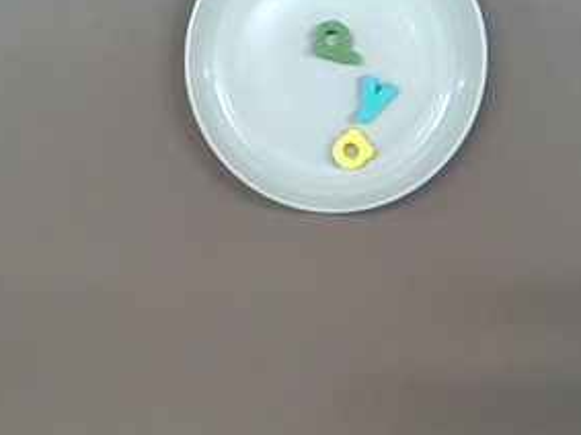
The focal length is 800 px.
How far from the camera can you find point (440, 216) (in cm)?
56.7

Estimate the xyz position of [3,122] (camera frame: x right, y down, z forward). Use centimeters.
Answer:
(-20.4, -6.7, 56.4)

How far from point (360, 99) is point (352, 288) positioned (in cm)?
13.6

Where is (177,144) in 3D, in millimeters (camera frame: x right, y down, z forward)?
(-80, -51, 563)

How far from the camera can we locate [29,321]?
1.936 feet

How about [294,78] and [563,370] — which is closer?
[294,78]

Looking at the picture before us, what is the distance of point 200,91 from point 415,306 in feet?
0.714

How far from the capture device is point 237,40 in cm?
54.2

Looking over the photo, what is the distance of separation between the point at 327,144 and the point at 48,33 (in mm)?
207

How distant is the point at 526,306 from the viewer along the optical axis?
1.894ft

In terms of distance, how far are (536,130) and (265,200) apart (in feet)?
0.641

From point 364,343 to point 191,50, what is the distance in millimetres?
243

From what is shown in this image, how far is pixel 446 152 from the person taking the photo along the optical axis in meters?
0.537

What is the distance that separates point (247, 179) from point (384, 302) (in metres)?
0.137

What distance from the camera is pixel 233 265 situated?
578 mm

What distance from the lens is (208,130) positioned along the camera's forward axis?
0.537m

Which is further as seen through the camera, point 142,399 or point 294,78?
point 142,399

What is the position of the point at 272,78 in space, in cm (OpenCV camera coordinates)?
(-1.3, -9.4, 54.8)

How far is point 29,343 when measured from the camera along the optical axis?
0.594 m

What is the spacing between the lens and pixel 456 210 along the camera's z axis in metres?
0.566

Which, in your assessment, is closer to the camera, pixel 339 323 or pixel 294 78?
pixel 294 78
